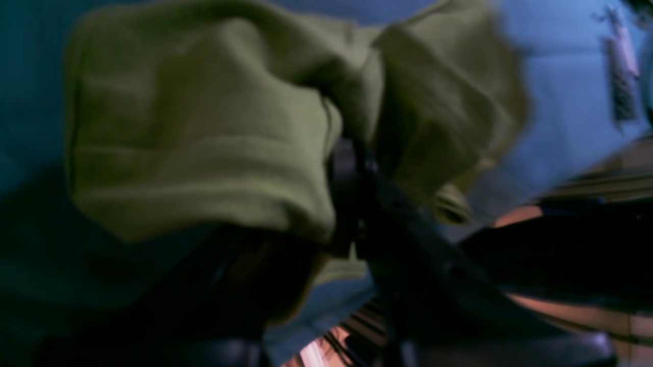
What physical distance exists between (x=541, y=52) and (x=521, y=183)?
19.3cm

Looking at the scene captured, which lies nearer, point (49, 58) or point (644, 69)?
point (49, 58)

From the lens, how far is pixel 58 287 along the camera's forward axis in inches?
5.95

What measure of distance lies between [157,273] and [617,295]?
3.757 ft

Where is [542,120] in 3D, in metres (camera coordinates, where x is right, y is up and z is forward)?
(0.271, 0.085, 0.355)

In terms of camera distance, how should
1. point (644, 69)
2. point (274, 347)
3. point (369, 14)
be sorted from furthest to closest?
point (644, 69) → point (369, 14) → point (274, 347)

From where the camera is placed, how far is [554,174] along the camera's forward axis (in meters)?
0.35

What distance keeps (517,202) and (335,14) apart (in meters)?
0.28

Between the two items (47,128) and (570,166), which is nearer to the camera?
(47,128)

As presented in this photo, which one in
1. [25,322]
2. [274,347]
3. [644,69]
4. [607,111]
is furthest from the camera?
[644,69]

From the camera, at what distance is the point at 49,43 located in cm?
15.6

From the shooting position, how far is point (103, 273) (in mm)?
160

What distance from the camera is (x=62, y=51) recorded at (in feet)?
0.52

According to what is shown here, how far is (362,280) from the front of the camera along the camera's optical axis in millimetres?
227

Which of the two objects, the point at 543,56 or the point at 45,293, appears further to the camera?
the point at 543,56

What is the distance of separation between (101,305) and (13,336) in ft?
0.13

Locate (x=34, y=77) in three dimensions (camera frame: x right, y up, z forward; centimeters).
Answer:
(-16.7, 6.1, 15.2)

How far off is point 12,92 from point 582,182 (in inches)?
47.58

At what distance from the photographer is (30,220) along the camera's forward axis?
14.8 centimetres

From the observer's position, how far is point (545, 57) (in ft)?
1.22

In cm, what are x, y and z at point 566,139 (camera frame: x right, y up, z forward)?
(32.1, 6.4, 37.6)

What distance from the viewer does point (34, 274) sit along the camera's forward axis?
14.7 cm

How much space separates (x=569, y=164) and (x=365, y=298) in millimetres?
352
